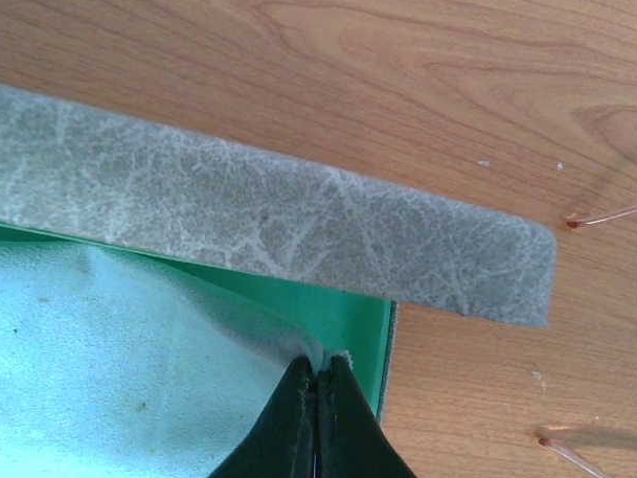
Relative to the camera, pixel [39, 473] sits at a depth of 0.102 meters.
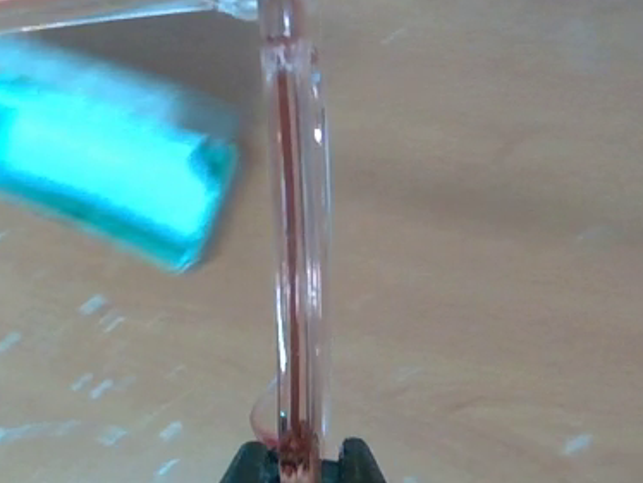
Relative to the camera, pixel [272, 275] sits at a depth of 0.330 meters.
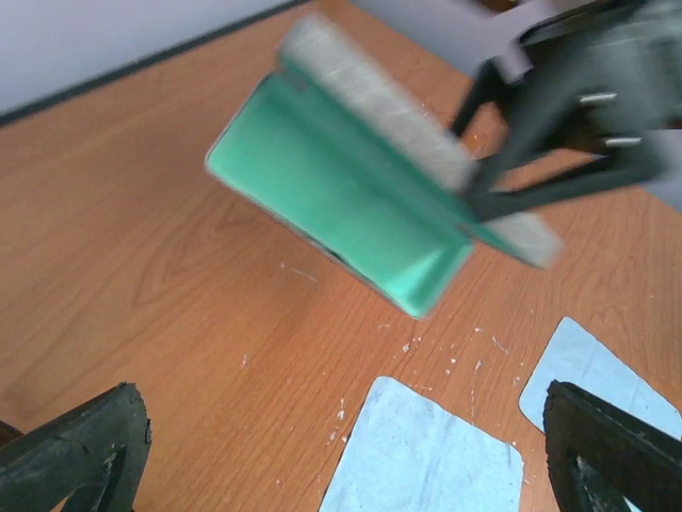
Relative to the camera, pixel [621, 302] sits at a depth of 0.467 meters.
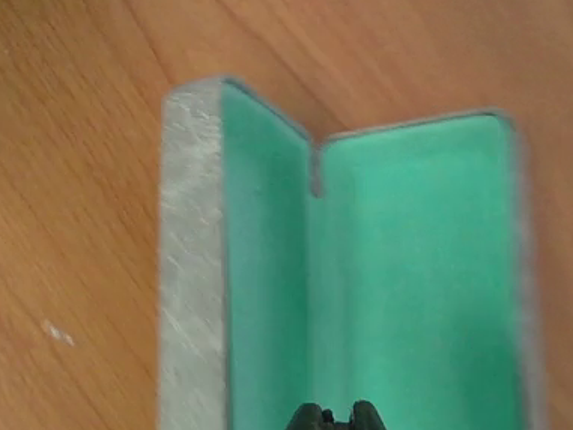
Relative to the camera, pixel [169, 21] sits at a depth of 0.203 meters.
